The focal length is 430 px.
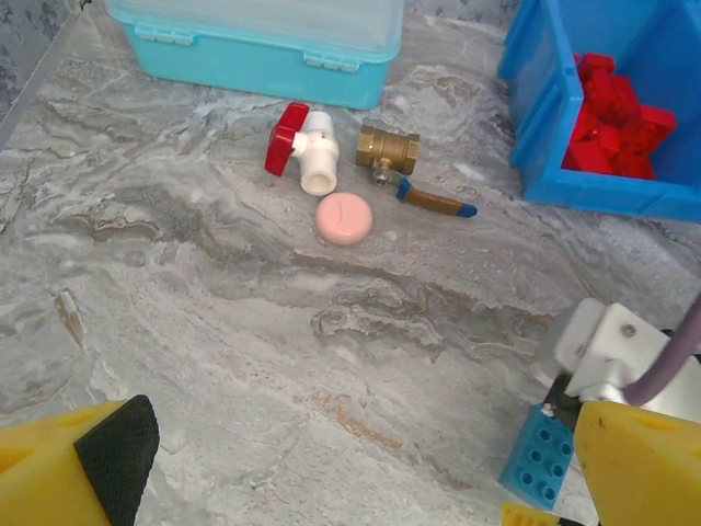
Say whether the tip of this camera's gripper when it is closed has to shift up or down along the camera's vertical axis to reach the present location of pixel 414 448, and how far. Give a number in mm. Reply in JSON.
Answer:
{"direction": "down", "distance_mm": 96}

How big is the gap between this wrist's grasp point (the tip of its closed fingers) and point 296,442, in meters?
0.227

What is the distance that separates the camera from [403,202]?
40.3 centimetres

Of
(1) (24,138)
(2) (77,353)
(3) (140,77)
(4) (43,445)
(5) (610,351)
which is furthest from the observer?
(3) (140,77)

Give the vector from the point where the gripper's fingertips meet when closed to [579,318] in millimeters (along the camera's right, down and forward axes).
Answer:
(99, -11, 98)

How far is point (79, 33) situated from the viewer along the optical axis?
0.467m

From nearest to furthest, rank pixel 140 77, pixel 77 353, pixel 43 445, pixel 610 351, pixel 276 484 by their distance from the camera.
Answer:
pixel 43 445, pixel 610 351, pixel 276 484, pixel 77 353, pixel 140 77

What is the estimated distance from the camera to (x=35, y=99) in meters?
0.418

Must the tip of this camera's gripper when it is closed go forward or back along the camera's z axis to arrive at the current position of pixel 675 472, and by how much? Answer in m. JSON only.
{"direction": "back", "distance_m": 0.029}

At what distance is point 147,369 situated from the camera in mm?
310

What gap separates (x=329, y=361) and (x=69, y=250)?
0.230m

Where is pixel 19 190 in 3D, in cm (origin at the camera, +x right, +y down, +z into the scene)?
(-29.2, -6.4, 36.8)

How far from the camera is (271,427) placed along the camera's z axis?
300 mm

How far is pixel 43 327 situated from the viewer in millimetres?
316

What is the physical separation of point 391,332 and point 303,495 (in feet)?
0.431

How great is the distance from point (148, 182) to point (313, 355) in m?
0.219

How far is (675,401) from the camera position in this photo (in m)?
0.196

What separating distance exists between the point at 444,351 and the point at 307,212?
0.169 m

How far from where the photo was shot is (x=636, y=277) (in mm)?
390

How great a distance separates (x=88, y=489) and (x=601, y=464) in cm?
9.5

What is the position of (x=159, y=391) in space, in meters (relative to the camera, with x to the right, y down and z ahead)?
(-0.140, 0.091, 0.304)

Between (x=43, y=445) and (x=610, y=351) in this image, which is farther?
(x=610, y=351)

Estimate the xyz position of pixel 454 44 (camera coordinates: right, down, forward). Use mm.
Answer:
(120, -269, 523)

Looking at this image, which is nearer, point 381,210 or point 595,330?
point 595,330

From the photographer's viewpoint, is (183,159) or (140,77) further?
(140,77)

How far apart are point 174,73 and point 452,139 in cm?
29.3

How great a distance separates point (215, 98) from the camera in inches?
17.36
